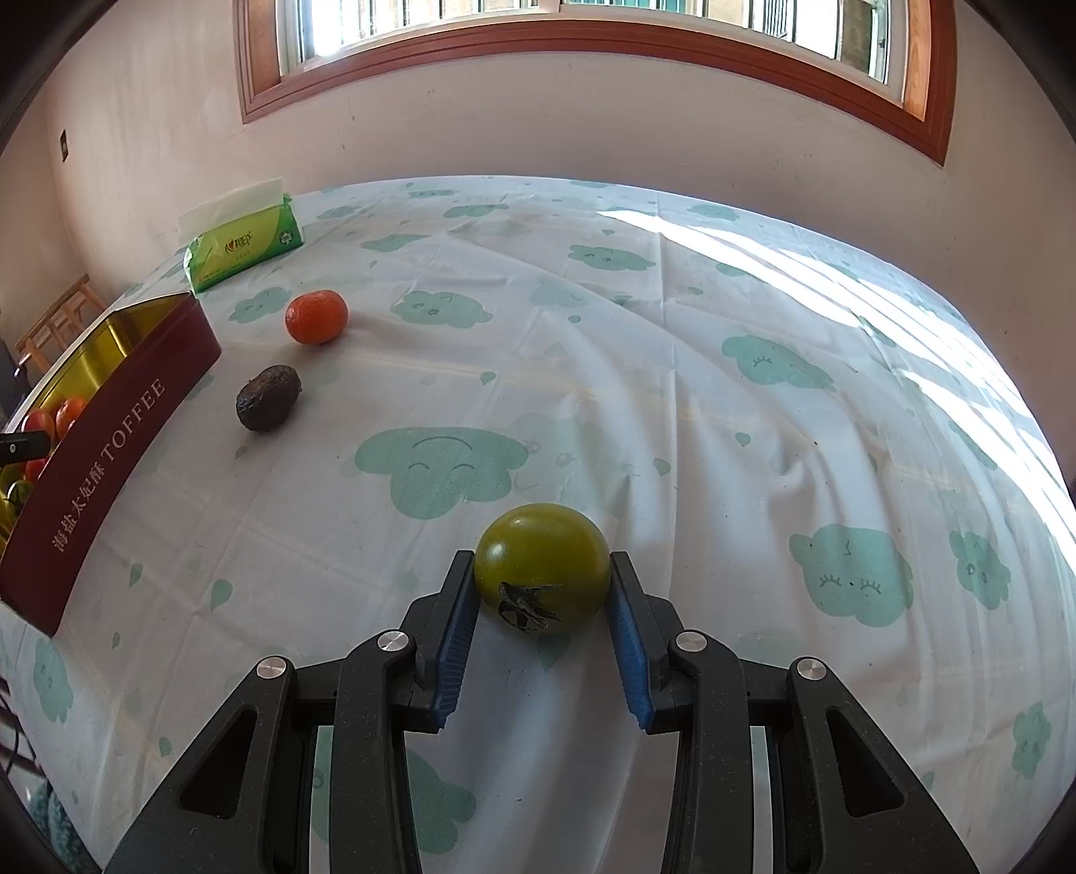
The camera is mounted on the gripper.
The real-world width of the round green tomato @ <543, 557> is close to 3.6 cm.
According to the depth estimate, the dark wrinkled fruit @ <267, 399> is 15.6 cm from the camera.
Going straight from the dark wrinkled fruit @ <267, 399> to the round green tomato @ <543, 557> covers 14.5 cm.
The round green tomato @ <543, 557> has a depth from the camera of 10.1 cm.
